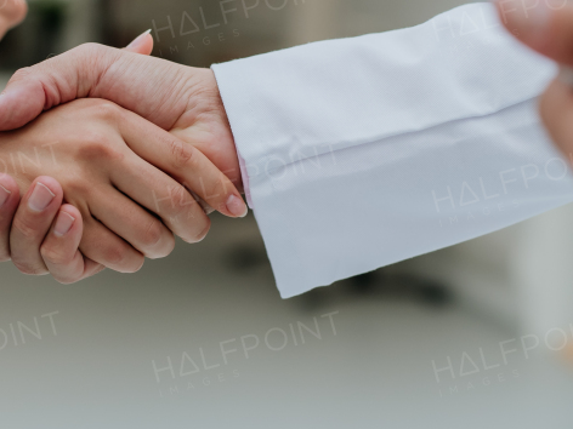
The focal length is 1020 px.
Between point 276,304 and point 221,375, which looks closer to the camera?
point 221,375

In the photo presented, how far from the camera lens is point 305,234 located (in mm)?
979

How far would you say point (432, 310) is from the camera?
15.1 ft

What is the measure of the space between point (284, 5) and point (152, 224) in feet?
17.3

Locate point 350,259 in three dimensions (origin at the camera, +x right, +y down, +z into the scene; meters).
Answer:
(0.06, 0.04, 0.99)

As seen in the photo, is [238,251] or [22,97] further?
[238,251]

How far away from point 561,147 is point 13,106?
2.03 ft

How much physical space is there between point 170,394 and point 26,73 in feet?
8.62

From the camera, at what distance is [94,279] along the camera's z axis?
5.04 m

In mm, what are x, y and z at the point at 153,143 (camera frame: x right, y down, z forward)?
(-133, -71, 1017)

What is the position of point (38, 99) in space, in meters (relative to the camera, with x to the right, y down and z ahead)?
(-0.25, -0.12, 1.01)

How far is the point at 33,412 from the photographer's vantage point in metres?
3.36

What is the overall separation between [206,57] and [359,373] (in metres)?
3.55

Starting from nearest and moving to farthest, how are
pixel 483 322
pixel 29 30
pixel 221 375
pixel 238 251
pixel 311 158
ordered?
1. pixel 311 158
2. pixel 221 375
3. pixel 483 322
4. pixel 238 251
5. pixel 29 30

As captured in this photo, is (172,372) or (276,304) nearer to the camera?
(172,372)

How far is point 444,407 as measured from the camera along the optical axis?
3.51 meters

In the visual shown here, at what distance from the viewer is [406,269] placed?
4.92m

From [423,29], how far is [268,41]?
5393mm

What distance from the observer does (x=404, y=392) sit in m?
3.63

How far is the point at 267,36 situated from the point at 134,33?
303 centimetres

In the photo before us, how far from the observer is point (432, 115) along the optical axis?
976 mm

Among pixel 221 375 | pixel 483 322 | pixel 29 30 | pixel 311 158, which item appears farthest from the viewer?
pixel 29 30

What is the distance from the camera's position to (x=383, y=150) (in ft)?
3.19
